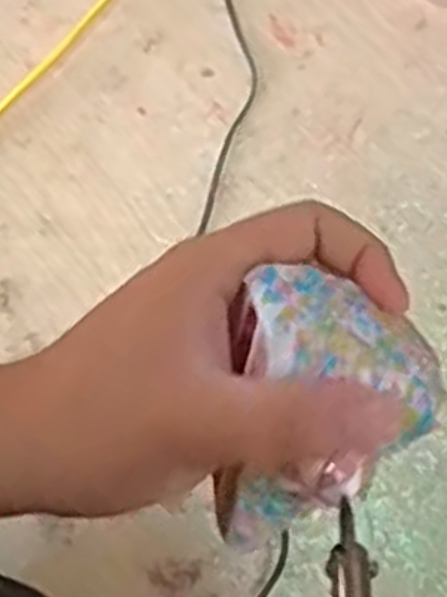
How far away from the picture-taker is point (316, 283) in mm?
344

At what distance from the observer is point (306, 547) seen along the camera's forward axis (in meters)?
0.76

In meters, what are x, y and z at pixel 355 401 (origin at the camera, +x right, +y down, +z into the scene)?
(0.039, 0.030, 0.312)

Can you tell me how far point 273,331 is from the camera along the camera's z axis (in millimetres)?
316

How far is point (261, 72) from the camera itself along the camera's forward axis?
0.84m

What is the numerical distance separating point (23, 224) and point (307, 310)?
1.698 feet

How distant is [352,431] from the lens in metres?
0.31

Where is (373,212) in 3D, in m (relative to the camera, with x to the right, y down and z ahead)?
(0.119, -0.069, 0.817)

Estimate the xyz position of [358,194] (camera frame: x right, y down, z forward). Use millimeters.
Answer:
(107, -83, 819)

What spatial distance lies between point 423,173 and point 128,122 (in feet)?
0.79

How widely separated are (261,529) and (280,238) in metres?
0.10

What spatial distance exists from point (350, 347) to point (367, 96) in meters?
0.56

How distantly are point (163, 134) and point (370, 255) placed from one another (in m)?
0.50

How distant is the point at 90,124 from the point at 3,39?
0.327 feet

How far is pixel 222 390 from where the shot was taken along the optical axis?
1.030 feet

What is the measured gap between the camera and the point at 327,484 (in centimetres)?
32.2

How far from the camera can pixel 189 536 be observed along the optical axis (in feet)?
2.49

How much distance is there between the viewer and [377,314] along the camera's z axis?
0.35 m
